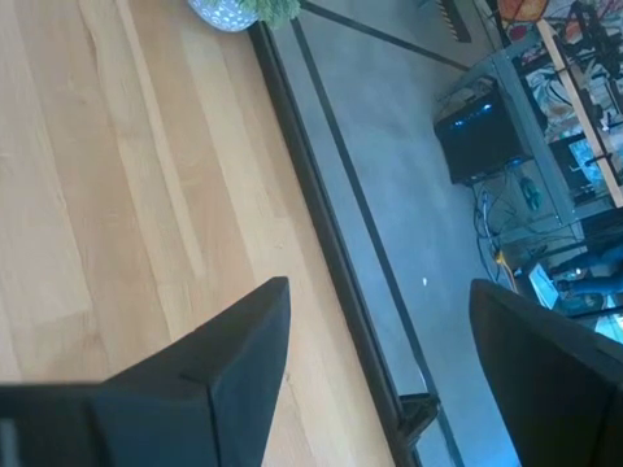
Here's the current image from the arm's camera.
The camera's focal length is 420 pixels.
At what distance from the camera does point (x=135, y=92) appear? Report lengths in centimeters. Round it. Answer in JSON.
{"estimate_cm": 39}

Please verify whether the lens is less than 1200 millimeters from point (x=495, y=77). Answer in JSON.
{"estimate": false}

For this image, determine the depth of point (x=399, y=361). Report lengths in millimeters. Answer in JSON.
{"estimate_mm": 1902}

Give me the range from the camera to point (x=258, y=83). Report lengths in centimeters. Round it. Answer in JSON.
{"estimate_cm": 51}

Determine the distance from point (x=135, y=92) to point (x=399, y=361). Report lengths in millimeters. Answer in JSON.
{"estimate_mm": 1759}

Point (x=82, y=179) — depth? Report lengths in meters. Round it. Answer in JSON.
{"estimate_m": 0.33}

